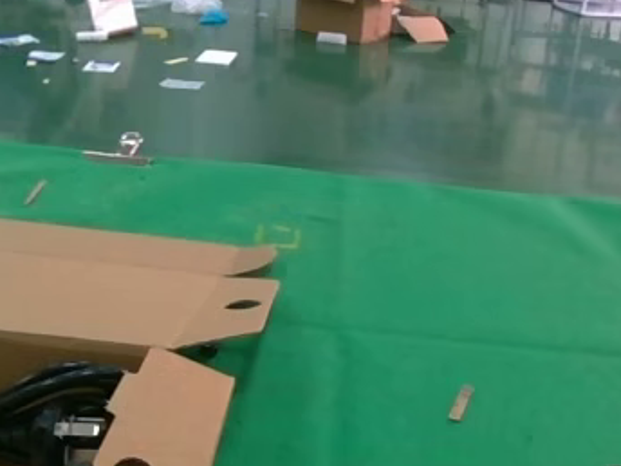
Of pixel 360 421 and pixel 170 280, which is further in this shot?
pixel 170 280

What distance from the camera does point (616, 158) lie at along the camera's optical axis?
2987 mm

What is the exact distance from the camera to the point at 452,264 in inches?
24.14

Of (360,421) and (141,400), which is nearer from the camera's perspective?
(141,400)

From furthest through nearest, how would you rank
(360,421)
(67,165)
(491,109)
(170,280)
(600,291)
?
(491,109) → (67,165) → (600,291) → (170,280) → (360,421)

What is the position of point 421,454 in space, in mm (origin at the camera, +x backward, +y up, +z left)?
(-422, -128, -64)

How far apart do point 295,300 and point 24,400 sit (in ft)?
0.737

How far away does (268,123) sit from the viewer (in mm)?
3010

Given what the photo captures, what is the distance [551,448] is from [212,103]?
2869mm

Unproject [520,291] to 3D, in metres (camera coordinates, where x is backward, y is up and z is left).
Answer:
(-0.584, -0.047, -0.172)

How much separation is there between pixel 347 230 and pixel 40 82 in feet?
9.559

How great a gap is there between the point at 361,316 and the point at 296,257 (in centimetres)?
9.5

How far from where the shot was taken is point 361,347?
19.89 inches

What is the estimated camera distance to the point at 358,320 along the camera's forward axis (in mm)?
533

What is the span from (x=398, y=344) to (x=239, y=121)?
257.4 cm

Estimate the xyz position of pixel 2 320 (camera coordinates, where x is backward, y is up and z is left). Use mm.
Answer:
(-412, -50, 178)

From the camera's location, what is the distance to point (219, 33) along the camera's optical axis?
4070 mm

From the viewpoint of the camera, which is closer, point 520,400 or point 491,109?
point 520,400

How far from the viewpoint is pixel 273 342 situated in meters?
0.501

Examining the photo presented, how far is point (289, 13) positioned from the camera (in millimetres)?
4594

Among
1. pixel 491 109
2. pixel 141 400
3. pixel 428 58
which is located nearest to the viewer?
pixel 141 400

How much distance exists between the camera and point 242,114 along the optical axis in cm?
306.1

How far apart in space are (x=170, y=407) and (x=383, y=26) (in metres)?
4.102
